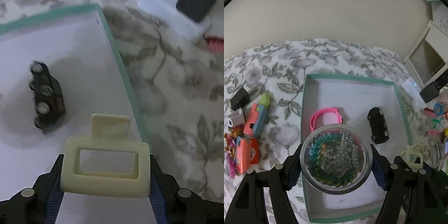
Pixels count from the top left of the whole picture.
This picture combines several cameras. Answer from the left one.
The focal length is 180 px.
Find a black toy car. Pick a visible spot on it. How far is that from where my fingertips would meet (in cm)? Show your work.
Where the fingertips would meet: at (105, 161), depth ~ 12.9 cm
Black toy car: at (47, 95), depth ~ 15.6 cm
Ahead = object depth - fingertip depth = 15.6 - 12.9 = 2.7 cm
Right of the fingertips ~ -5.2 cm
Down from the fingertips ~ -5.1 cm
Total distance = sqrt(ahead**2 + right**2 + down**2) = sqrt(2.7**2 + (-5.2)**2 + (-5.1)**2) = 7.8 cm
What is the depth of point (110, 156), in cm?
16.8
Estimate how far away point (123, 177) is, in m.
0.101
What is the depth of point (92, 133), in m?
0.105
